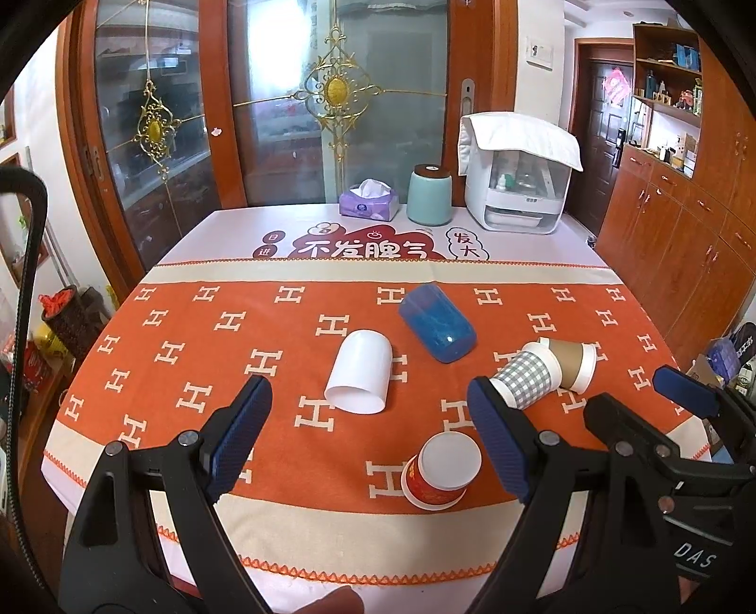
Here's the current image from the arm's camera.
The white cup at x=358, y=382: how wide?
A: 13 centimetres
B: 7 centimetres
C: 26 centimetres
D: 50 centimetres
B: 7 centimetres
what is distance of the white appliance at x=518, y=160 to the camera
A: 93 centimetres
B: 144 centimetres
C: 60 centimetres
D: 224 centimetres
C: 60 centimetres
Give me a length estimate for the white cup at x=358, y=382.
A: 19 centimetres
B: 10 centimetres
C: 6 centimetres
B: 10 centimetres
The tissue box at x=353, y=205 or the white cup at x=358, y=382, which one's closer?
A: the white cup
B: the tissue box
A: the white cup
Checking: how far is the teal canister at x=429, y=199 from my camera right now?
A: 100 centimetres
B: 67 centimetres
B: 67 centimetres
